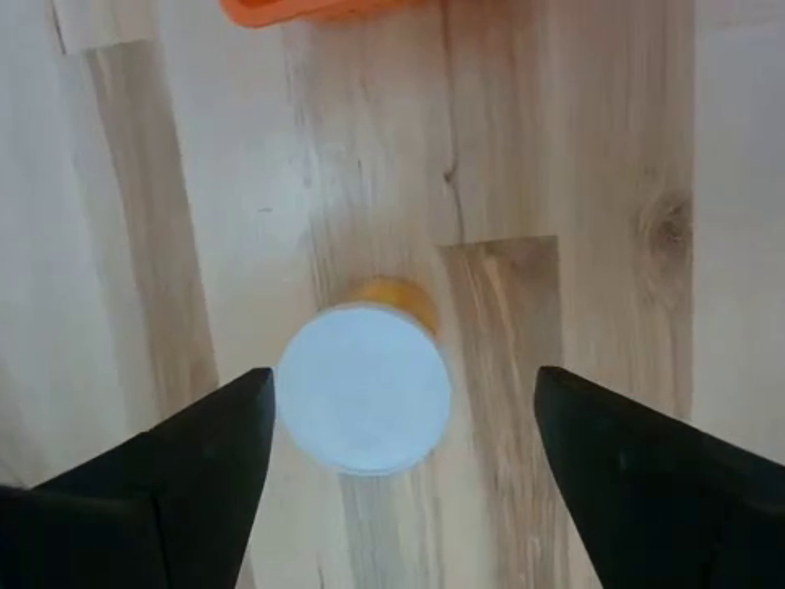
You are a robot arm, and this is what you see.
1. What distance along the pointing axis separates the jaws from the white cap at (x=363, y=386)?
Roughly 0.8 in ahead of the tips.
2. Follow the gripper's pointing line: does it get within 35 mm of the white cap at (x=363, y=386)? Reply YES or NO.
YES
